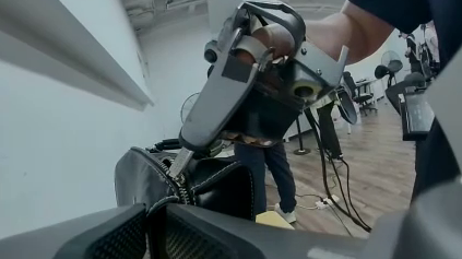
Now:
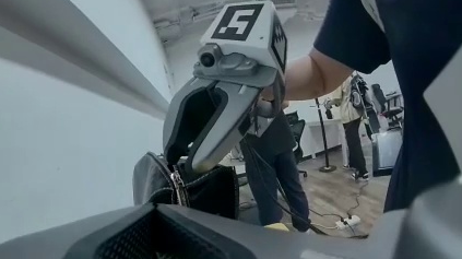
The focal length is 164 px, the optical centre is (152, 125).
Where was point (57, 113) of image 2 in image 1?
[21, 106]
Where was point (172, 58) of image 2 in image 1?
[145, 47]
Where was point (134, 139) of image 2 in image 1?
[112, 131]
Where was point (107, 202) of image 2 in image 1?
[87, 203]
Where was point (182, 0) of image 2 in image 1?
out of view
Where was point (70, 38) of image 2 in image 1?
[34, 19]
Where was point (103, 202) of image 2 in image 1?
[83, 204]
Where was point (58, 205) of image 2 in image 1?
[31, 215]
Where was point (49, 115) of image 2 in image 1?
[12, 109]
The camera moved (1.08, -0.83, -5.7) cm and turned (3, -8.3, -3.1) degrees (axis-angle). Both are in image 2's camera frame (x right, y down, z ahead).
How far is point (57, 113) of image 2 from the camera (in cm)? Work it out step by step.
Same point in image 1: (21, 106)
Lens distortion: too large to triangulate
Depth by eye ≈ 47.3 cm
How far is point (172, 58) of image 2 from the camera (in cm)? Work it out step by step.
Same point in image 1: (145, 47)
Lens distortion: too large to triangulate
Depth by eye ≈ 304.1 cm
